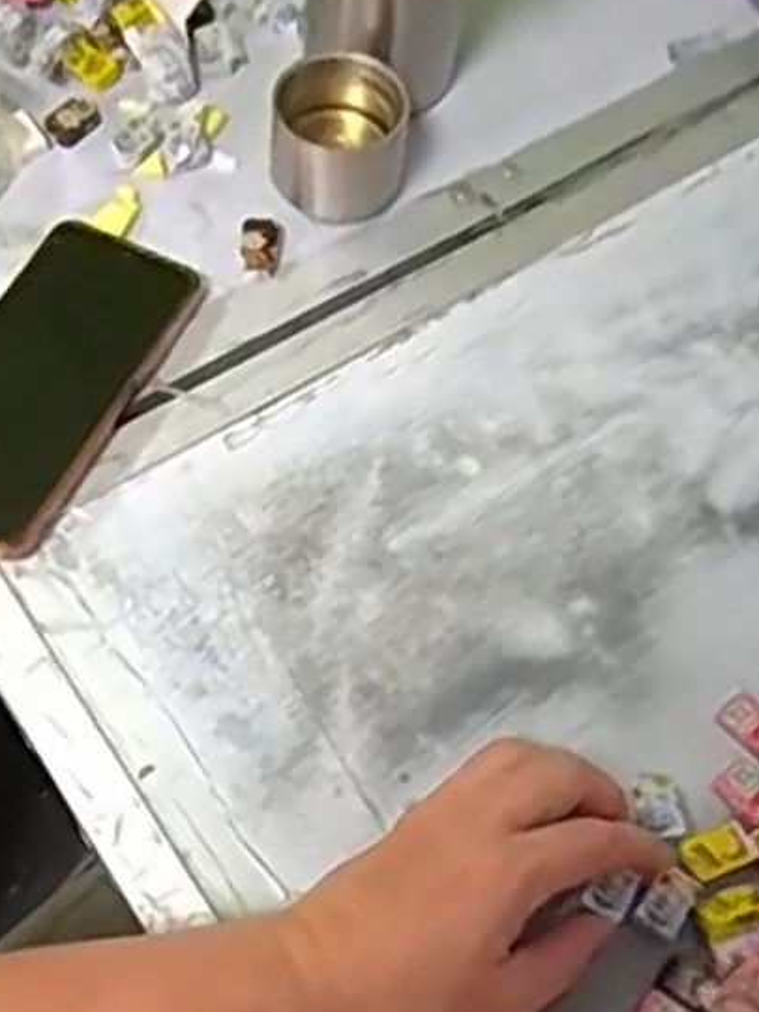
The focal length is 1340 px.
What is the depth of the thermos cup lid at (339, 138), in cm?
63.4
